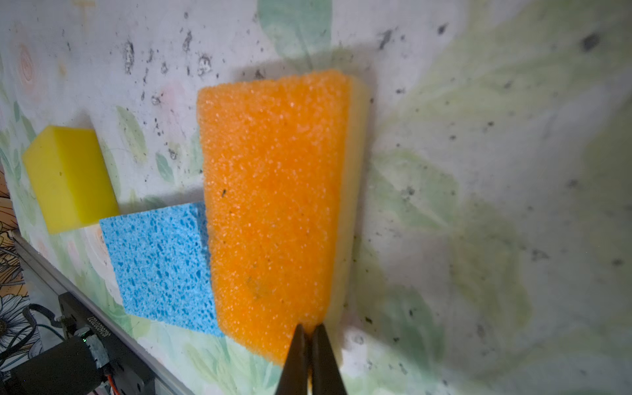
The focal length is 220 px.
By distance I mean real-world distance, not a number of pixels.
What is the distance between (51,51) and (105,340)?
0.26 metres

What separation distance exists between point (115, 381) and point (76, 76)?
0.951 feet

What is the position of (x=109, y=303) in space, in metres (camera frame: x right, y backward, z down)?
(-0.221, -0.242, 0.097)

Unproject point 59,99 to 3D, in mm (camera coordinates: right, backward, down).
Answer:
(-222, -197, -92)

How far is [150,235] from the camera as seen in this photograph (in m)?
0.14

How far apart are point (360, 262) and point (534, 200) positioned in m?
0.06

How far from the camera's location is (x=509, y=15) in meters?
0.06

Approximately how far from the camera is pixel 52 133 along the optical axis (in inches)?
6.28

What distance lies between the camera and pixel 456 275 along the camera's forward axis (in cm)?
8.1

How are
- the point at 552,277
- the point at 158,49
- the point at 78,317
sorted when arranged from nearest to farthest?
the point at 552,277, the point at 158,49, the point at 78,317

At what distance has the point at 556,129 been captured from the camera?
0.203 ft

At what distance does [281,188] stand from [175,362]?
210 millimetres

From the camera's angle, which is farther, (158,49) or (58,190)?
(58,190)

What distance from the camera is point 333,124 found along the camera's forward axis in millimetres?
71

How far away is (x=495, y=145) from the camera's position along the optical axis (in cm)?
6.8

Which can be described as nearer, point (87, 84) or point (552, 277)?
point (552, 277)

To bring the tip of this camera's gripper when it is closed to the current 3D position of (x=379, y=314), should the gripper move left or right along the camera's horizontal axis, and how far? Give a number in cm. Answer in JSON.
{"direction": "right", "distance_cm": 3.2}

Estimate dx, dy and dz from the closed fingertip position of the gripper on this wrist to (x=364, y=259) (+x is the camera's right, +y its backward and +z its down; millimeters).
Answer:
(25, -1, -30)

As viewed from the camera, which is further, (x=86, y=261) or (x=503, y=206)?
(x=86, y=261)

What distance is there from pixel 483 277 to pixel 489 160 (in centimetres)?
3.8

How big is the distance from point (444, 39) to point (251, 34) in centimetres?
7.8

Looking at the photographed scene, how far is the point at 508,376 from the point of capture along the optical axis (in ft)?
0.26

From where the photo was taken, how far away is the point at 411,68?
0.07 meters

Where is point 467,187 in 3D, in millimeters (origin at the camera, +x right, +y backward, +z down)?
(53, -74, -7)

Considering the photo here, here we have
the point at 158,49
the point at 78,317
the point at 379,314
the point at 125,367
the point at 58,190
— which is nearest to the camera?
the point at 379,314

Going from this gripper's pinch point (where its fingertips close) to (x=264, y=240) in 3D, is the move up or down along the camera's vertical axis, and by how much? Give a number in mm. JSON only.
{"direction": "up", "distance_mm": 38}

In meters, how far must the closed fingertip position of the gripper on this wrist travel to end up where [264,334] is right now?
0.02
